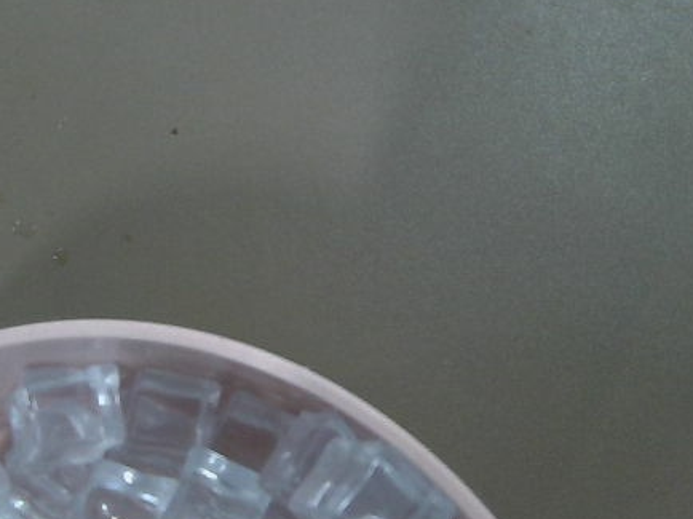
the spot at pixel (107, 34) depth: 10.2 inches
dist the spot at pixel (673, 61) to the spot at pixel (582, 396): 4.3 inches
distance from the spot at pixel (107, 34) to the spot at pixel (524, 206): 6.1 inches
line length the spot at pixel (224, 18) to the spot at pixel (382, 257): 3.9 inches
